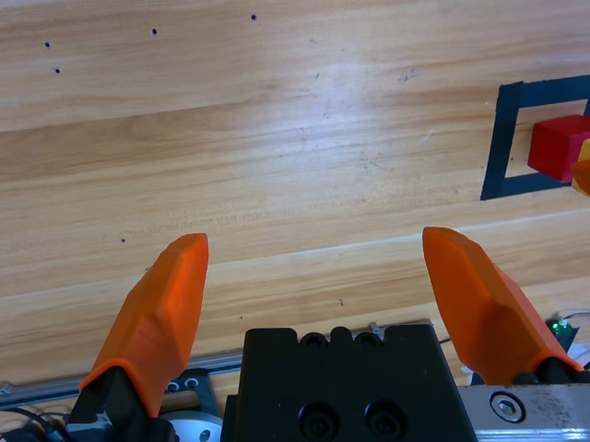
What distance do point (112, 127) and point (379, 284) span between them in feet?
0.914

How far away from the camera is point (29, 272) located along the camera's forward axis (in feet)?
1.021

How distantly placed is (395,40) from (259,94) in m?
0.106

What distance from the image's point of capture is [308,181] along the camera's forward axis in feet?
1.003

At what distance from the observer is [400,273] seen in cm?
36.7

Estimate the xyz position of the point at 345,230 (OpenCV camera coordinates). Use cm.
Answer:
(4.7, 0.6, 33.4)

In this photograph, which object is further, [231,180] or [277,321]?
[277,321]

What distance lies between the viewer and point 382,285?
1.221 feet

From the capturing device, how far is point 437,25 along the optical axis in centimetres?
26.0

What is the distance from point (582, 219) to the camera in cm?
36.5

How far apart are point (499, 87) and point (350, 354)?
29.5cm

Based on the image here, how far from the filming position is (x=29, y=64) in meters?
0.239

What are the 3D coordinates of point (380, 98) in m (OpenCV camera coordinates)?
(0.067, -0.097, 0.280)

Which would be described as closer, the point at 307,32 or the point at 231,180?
the point at 307,32

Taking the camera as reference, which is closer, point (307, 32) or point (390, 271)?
point (307, 32)

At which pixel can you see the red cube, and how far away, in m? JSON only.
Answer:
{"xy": [557, 146], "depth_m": 0.288}

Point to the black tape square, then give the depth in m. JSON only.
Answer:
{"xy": [503, 137], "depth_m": 0.310}

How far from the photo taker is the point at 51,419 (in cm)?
39.5

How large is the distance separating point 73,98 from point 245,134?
0.402ft
